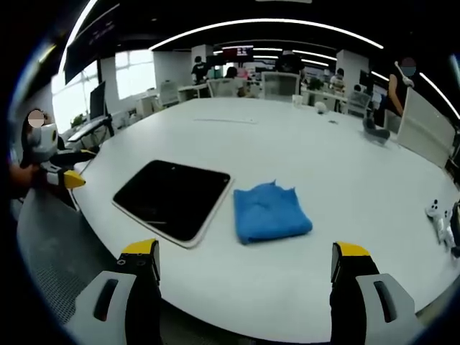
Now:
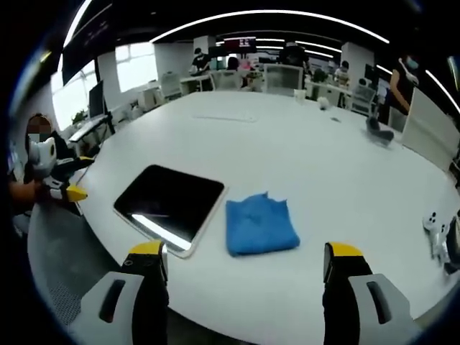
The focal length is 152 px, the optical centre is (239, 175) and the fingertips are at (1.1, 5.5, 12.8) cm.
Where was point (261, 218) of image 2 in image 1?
[271, 205]
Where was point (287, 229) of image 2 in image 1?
[297, 215]
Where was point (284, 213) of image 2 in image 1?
[293, 200]
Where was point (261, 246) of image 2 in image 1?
[272, 232]
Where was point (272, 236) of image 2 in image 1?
[283, 222]
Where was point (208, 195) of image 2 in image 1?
[213, 187]
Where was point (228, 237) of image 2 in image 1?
[238, 224]
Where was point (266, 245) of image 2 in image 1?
[278, 230]
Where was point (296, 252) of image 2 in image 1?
[308, 238]
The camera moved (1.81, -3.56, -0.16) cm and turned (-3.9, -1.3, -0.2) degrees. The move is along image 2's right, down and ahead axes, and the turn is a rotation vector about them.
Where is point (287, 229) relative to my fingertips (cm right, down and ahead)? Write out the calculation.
Match in image 1: (297, 215)
Lens distortion: too large to triangulate
Estimated depth: about 20.4 cm
Right of the camera: about 7.0 cm
Down from the camera: about 7.9 cm
From the fingertips = (right, down, depth) - fingertips = (7.0, 7.9, 20.4) - (1.1, 5.5, 12.8) = (5.9, 2.4, 7.6) cm
If I closed now, would that point be between the fingertips? no
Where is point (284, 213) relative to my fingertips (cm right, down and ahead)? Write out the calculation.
Match in image 1: (293, 200)
Lens distortion: small
Without the rotation = (293, 200) rotated by (3.9, 1.3, 0.2) degrees = (296, 190)
Disparity in y = 190 - 213 = -23 px
Pixels from centre = 190 - 175 = 15 px
Depth = (focal length * move down - pixels from centre * move ahead) / disparity = (152 * (-3.56) - 15 * (-0.16)) / (-23) = (-541.12 - (-2.4)) / (-23) = -538.72 / (-23) = 23.4 cm
Right of the camera: about 7.3 cm
Down from the camera: about 6.2 cm
From the fingertips = (right, down, depth) - fingertips = (7.3, 6.2, 23.4) - (1.1, 5.5, 12.8) = (6.2, 0.7, 10.6) cm
If I closed now, would that point be between the fingertips? no
